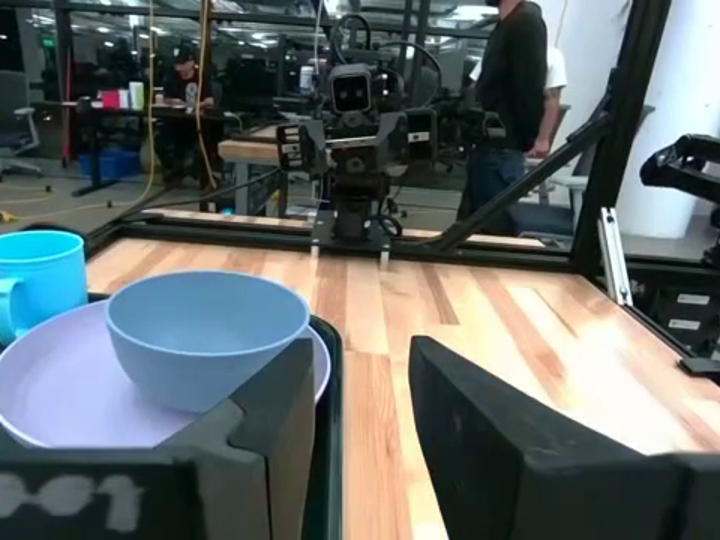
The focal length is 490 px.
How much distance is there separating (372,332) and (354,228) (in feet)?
0.832

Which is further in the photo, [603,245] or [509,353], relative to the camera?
[603,245]

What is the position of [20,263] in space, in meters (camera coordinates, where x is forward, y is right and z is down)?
(0.370, -0.275, -0.005)

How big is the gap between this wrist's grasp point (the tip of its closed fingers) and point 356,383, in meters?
0.332

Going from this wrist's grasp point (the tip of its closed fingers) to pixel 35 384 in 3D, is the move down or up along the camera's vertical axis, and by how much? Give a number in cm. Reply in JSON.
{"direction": "down", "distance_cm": 6.6}

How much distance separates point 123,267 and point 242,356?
1.322ft

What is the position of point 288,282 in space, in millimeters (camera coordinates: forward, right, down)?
(628, -94, 17)

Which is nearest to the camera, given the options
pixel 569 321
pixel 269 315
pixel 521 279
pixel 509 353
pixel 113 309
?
pixel 113 309

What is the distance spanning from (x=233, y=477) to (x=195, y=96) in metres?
3.951

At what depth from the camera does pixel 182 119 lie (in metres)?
3.660

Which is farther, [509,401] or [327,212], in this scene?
[327,212]

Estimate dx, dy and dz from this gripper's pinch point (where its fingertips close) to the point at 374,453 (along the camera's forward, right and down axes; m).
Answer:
(0.240, 0.008, 0.112)

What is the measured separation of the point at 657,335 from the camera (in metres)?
0.593

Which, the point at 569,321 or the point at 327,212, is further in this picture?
the point at 327,212

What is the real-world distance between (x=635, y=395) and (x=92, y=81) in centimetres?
438.5

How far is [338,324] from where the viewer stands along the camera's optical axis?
532mm

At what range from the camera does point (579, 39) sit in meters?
3.537

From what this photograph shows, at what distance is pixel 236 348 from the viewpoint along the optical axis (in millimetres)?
422

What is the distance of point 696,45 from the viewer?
3.104 meters

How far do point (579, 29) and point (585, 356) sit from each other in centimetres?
371.9

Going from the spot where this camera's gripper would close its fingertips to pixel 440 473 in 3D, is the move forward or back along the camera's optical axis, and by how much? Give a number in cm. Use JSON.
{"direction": "back", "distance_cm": 2.3}

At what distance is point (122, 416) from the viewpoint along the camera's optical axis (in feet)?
1.111

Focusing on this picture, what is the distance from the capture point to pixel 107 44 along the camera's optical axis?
12.033ft

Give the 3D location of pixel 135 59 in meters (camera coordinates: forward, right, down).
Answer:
(3.700, -1.771, -1.663)

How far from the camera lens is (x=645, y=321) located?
24.55 inches

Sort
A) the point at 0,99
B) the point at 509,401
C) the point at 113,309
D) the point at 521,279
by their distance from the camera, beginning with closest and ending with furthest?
1. the point at 509,401
2. the point at 113,309
3. the point at 521,279
4. the point at 0,99

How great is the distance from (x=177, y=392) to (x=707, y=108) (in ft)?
12.692
